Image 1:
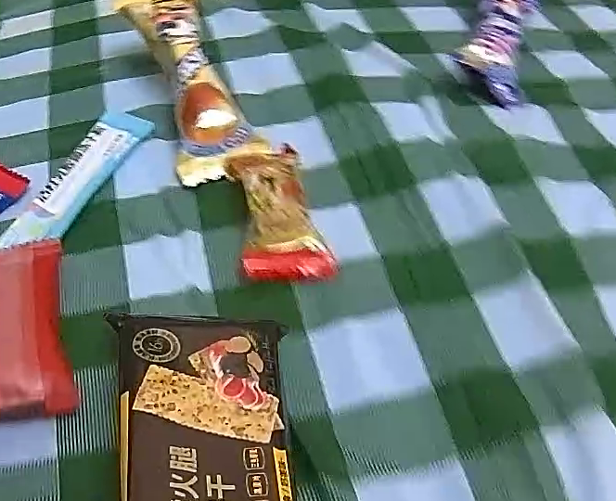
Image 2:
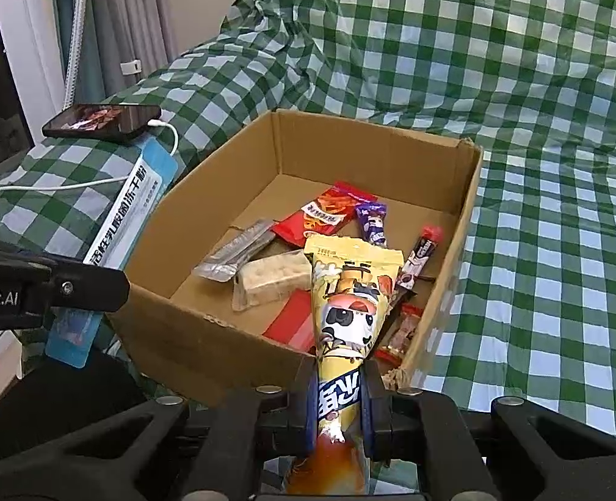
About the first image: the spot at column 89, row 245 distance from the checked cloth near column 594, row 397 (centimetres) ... 18.6
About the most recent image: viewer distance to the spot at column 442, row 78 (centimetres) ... 74.3
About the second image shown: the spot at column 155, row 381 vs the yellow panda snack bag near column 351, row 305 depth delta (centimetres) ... 28.9
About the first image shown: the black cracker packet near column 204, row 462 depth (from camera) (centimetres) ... 14.3
